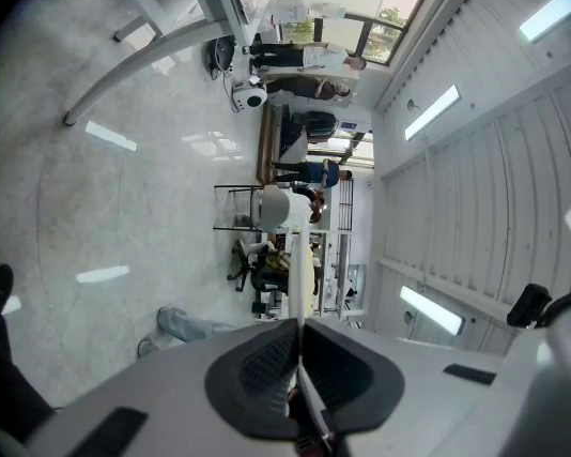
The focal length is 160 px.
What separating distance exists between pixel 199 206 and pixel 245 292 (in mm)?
1353

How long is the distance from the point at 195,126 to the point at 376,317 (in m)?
4.030

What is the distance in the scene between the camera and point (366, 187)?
13.165 ft

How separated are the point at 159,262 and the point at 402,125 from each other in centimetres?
377.7

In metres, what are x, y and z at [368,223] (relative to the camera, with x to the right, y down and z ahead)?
(2.200, -0.163, 3.957)

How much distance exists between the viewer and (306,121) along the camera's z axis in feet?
11.077

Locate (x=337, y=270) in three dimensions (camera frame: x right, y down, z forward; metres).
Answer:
(0.929, 0.750, 2.731)

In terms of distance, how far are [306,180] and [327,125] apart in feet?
5.654

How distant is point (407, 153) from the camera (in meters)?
2.160

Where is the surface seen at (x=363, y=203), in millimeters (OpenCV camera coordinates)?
(2063, -683, 4006)

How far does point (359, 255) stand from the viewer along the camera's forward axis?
388.9 centimetres

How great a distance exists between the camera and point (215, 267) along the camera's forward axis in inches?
53.94

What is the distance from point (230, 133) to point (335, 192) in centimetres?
322.0

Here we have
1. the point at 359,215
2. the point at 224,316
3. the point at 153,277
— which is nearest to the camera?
the point at 153,277

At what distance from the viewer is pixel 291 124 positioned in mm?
3208

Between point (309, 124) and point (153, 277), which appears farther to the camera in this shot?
point (309, 124)

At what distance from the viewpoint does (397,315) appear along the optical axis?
2124mm

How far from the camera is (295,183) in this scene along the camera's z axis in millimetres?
3003

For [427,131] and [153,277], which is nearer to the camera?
[153,277]

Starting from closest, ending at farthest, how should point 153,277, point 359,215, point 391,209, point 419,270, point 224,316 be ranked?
1. point 153,277
2. point 224,316
3. point 419,270
4. point 391,209
5. point 359,215

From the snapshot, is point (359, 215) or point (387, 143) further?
point (359, 215)

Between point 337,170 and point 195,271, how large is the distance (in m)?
2.622

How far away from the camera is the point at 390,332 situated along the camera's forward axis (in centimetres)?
218.3
